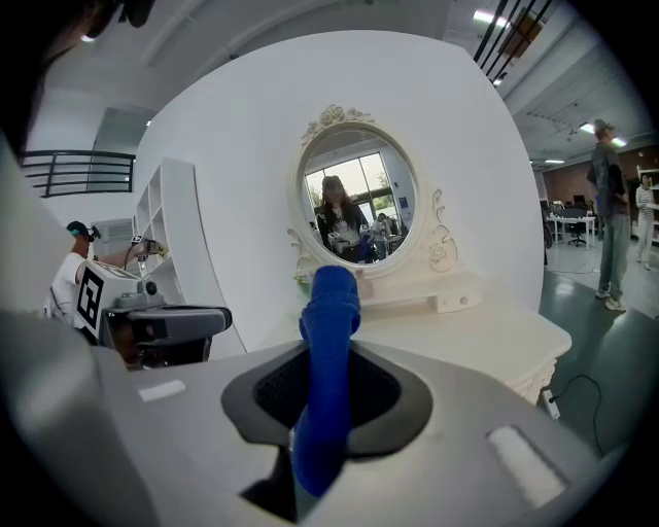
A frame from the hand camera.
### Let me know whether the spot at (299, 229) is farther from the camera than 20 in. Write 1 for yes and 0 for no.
1

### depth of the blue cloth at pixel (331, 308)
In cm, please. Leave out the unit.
9.3

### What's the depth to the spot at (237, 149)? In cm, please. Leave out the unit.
68.5

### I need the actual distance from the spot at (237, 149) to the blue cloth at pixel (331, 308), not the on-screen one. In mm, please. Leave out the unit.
1027

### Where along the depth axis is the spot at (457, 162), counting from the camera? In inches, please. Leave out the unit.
16.9

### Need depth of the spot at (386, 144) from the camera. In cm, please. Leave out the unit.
51.3

